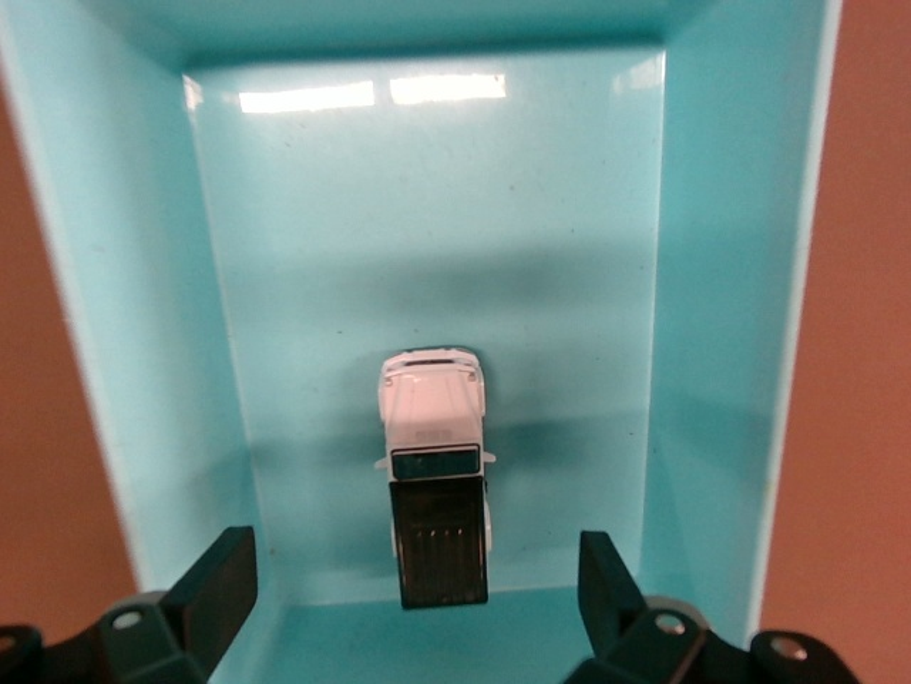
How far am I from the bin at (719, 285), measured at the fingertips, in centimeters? roughly 15.7 centimeters
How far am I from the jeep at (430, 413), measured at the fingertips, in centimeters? roughly 9.6 centimeters
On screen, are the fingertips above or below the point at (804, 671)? above
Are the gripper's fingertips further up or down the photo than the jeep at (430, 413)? down
